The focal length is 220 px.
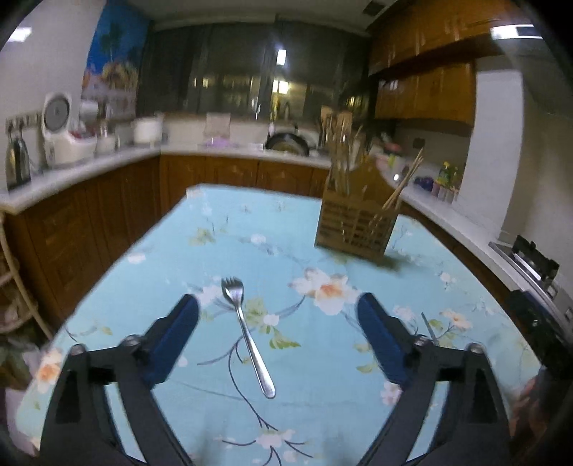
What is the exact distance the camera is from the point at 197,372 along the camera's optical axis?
172mm

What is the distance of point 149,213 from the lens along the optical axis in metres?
1.335

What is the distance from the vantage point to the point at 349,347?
22.5cm

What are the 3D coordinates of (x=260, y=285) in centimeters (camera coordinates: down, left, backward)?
(7.1, 2.2, -30.9)

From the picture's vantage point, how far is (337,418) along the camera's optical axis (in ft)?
0.472

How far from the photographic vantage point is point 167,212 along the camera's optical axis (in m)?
1.507

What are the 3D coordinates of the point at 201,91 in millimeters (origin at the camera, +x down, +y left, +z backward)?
(-1384, 714, -1710)

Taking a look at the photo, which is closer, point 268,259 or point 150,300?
point 150,300

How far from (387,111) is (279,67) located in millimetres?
1056

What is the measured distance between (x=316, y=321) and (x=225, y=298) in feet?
0.391

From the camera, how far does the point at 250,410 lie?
14.8 centimetres

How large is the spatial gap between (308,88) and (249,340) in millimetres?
2126

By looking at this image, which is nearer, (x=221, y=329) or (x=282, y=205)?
(x=221, y=329)

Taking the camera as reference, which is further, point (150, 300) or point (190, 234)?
point (190, 234)

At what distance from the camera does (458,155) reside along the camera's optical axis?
1005 mm

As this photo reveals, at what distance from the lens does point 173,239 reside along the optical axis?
0.382 m

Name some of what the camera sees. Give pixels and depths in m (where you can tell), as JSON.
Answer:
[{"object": "stove", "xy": [530, 262]}, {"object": "kettle", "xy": [16, 161]}, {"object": "blue floral tablecloth", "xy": [251, 233], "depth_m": 0.450}, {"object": "steel fork", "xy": [247, 332], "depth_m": 0.232}, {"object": "rice cooker", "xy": [59, 133]}, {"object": "wooden utensil holder", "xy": [356, 222], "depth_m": 0.392}]

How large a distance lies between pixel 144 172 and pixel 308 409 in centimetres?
144.6
